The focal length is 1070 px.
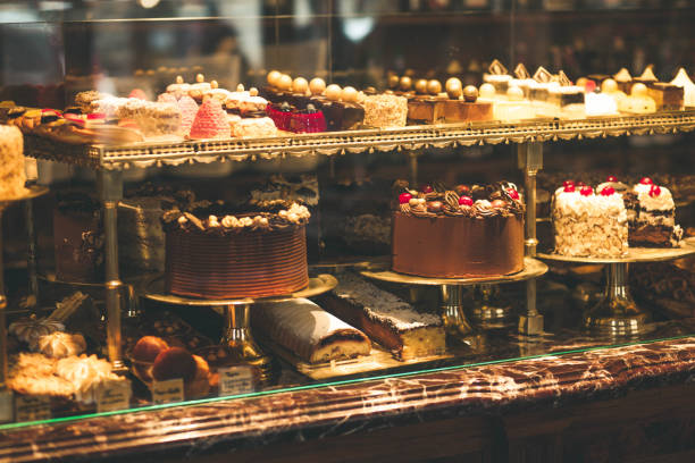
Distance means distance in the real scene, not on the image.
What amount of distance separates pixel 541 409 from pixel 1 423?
170cm

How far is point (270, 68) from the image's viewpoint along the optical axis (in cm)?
443

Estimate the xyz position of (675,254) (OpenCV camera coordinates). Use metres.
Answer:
(1.26, 0.09, 4.09)

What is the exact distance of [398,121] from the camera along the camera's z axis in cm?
378

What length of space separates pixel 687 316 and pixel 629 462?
2.37 feet

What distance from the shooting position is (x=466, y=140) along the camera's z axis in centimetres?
377

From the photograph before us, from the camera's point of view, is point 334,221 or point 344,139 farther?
point 334,221

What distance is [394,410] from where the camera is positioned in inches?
131

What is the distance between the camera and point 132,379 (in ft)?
10.9

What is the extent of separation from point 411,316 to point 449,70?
1595 mm

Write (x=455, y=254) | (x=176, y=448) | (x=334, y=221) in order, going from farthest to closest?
(x=334, y=221) → (x=455, y=254) → (x=176, y=448)

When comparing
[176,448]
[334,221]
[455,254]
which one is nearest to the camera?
[176,448]

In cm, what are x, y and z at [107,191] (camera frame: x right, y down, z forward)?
(-72, -12, 321)

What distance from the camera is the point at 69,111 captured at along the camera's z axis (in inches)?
136

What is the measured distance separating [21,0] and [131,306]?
118 cm

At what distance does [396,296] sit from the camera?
4.00 metres

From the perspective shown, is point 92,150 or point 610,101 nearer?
point 92,150

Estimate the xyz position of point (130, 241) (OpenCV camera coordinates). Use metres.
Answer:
(-0.79, 0.04, 3.86)

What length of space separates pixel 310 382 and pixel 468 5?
90.4 inches

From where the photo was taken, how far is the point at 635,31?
17.7 ft

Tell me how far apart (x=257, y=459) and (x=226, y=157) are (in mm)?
939

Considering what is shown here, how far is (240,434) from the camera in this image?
124 inches
